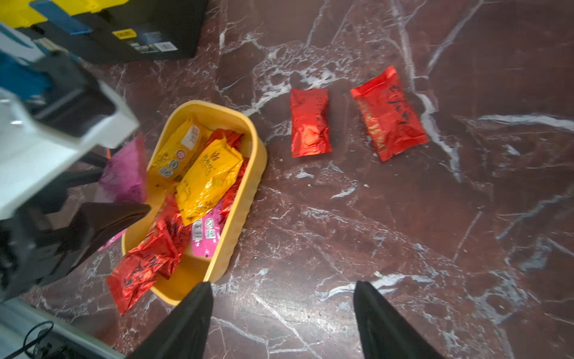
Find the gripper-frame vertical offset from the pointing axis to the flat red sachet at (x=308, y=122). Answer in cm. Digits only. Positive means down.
-2.7
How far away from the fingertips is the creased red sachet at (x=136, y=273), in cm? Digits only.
24.0
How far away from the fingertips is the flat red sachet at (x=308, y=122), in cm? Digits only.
21.5
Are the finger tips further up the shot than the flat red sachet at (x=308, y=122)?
no
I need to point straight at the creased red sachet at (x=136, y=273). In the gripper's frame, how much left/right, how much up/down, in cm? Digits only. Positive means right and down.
(-17.8, 12.1)
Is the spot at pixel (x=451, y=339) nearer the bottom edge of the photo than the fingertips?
yes
